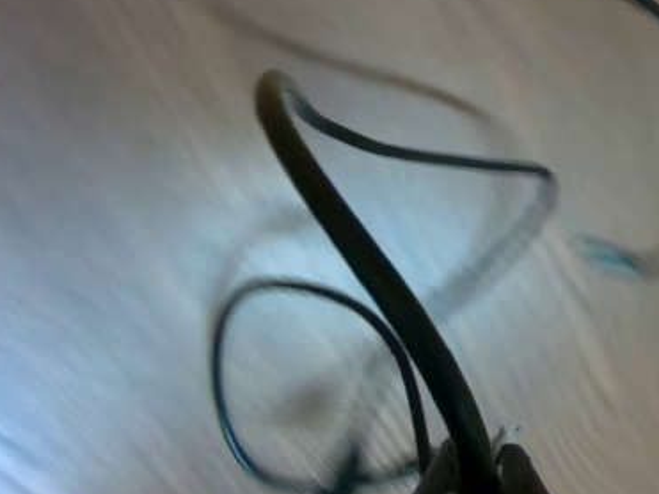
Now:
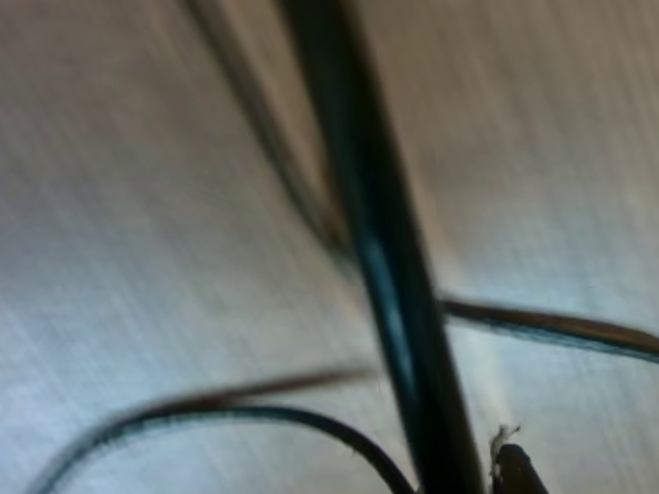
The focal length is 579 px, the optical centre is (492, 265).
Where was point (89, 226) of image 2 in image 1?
out of view
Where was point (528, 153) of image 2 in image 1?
out of view
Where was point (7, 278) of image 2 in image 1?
out of view
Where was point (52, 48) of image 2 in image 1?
out of view
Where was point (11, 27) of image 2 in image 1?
out of view
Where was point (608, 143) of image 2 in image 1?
out of view
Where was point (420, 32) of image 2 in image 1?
out of view
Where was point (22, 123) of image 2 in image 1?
out of view
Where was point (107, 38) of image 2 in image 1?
out of view
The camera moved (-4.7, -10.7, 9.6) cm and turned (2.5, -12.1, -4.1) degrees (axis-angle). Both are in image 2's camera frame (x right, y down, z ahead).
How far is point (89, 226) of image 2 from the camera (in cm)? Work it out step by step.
Same point in image 1: out of view, so can't triangulate
Estimated depth ≈ 14.9 cm
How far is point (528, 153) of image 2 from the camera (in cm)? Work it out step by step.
Same point in image 1: out of view, so can't triangulate
Estimated depth ≈ 16.3 cm
